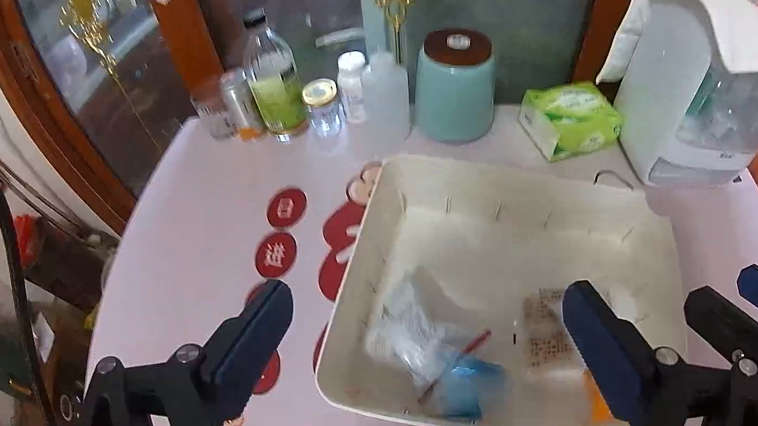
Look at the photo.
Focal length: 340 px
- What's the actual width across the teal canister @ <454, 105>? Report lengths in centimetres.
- My estimate is 10.2 centimetres.
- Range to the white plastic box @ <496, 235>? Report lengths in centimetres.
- It's roughly 38.0 centimetres from the lens.
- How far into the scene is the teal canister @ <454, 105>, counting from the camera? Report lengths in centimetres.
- The camera is 41.8 centimetres from the teal canister @ <454, 105>.
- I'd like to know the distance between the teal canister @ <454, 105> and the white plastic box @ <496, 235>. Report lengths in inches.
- I get 6.7 inches.
